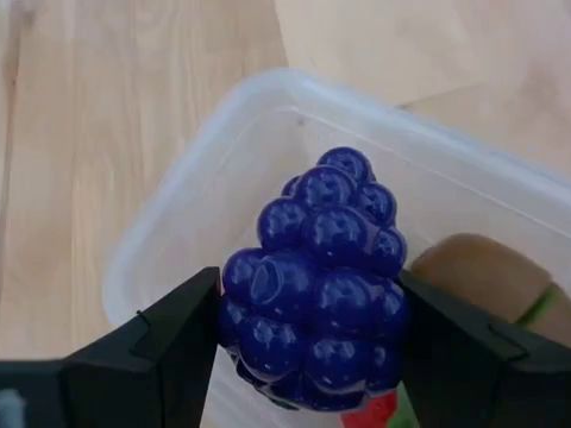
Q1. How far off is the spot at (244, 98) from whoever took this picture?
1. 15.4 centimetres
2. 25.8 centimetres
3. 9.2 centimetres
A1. 1

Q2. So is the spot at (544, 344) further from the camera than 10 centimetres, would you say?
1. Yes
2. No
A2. 2

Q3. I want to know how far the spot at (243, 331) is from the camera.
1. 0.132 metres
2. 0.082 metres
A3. 2

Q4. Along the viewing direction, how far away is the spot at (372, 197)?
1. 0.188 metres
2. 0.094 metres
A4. 2

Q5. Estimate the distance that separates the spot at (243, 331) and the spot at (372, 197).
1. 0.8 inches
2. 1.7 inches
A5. 2

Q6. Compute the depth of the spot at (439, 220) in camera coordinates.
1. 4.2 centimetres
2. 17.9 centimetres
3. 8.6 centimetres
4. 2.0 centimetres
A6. 2

